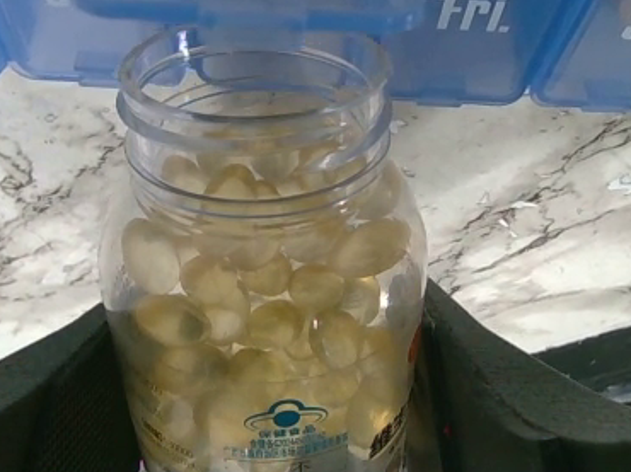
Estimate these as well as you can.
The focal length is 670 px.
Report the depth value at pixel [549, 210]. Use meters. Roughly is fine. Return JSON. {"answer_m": 0.18}
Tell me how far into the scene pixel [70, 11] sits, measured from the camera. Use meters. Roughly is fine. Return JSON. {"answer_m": 0.10}
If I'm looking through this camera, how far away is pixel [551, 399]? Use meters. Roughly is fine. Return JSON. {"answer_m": 0.08}
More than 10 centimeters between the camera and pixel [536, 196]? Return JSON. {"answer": true}
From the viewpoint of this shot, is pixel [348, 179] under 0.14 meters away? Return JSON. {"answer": true}
